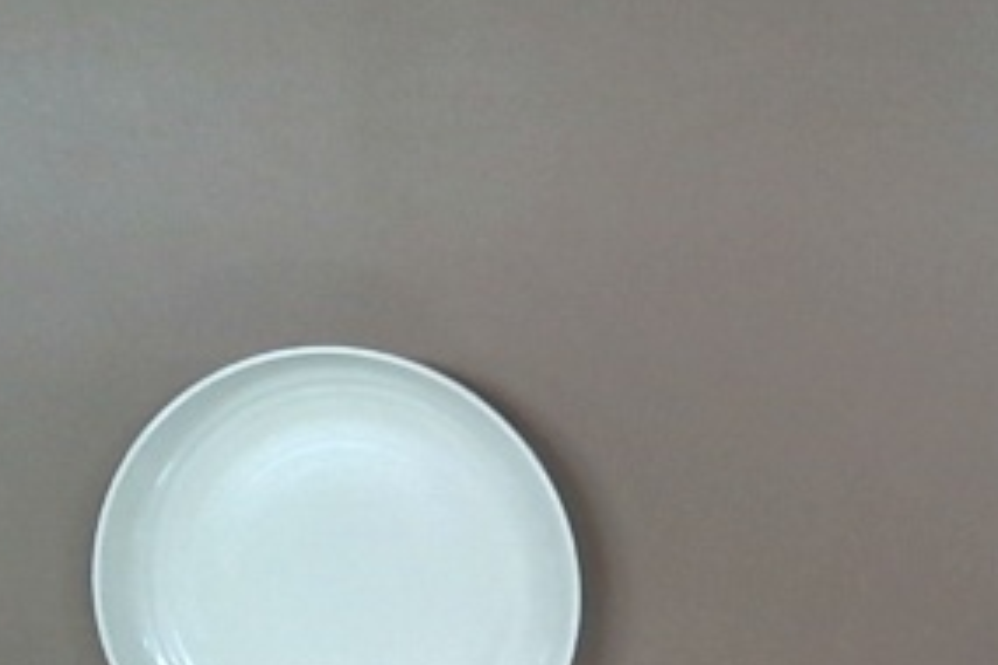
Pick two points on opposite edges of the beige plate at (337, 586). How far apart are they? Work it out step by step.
Physical size ≈ 20.0 cm
Opposite edges: (92, 588), (583, 588)
Apparent size = 583 - 92 = 491 px
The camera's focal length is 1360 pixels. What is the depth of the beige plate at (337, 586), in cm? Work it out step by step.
Depth = focal length * physical size / apparent size = 1360 * 20.0 / 491 = 55.4 cm
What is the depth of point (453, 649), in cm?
56.8
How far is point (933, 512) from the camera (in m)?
0.562
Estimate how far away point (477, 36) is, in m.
0.535
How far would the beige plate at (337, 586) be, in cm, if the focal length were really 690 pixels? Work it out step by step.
Depth = focal length * physical size / apparent size = 690 * 20.0 / 491 = 28.1 cm
